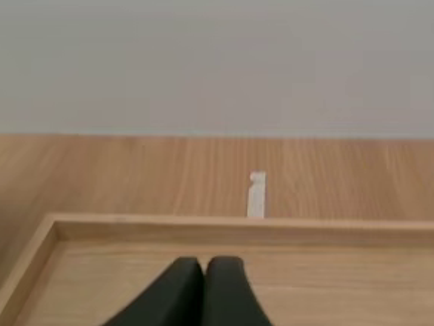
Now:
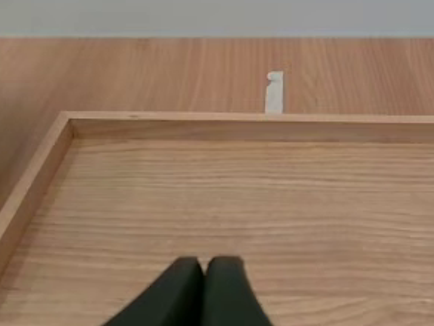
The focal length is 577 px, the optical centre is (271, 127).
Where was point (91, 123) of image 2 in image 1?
[76, 226]
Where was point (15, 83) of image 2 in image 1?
[3, 181]
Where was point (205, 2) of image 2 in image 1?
[191, 103]
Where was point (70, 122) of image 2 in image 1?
[55, 224]
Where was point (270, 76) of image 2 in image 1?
[252, 177]
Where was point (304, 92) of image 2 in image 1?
[285, 195]
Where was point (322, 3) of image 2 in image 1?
[303, 106]
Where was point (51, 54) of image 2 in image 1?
[39, 151]
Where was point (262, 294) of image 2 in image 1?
out of view
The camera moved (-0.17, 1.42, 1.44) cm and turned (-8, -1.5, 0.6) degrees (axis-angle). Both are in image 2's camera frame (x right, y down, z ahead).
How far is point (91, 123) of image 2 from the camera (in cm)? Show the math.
In image 1: (76, 226)
Lens distortion: small
Corrected for the turn = (76, 226) rotated by (8, 1.5, -0.6) degrees = (96, 146)
Disparity in y = 146 - 123 = 23 px
Pixels from centre = 146 - 127 = 19 px
Depth = (focal length * move down - pixels from centre * move ahead) / disparity = (577 * 1.42 - 19 * 1.44) / 23 = (819.34 - 27.36) / 23 = 791.98 / 23 = 34.4 cm
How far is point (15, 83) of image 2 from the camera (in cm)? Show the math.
In image 1: (3, 181)
Lens distortion: small
Corrected for the turn = (3, 181) rotated by (8, 1.5, -0.6) degrees = (22, 103)
Disparity in y = 103 - 83 = 20 px
Pixels from centre = 103 - 127 = -24 px
Depth = (focal length * move down - pixels from centre * move ahead) / disparity = (577 * 1.42 - (-24) * 1.44) / 20 = (819.34 - (-34.56)) / 20 = 853.9 / 20 = 42.7 cm
